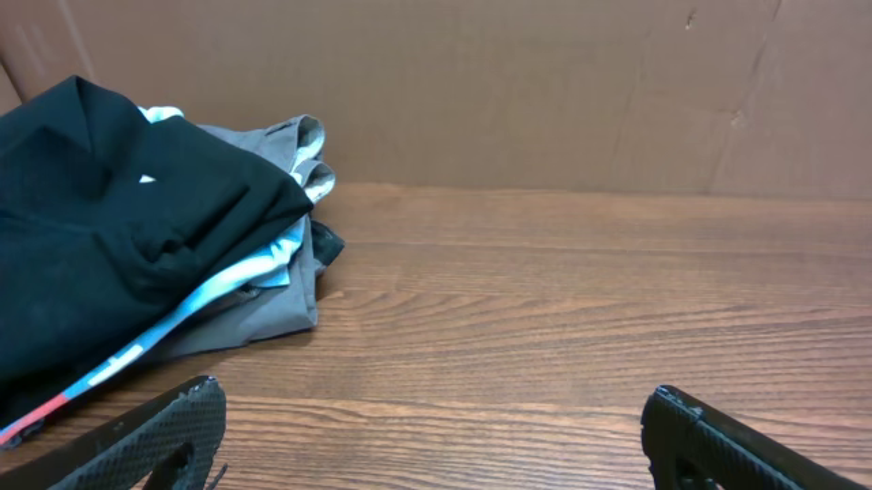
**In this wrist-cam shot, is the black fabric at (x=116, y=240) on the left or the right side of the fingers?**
left

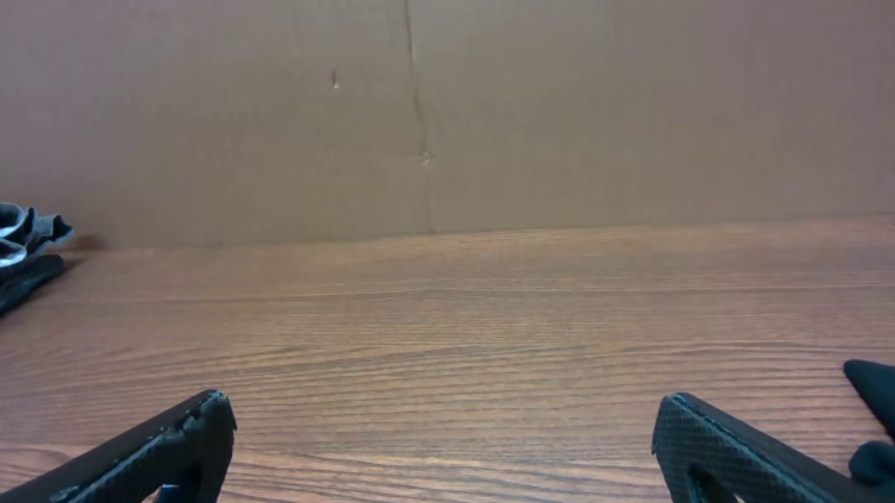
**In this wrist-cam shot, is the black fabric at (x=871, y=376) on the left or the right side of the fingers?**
right

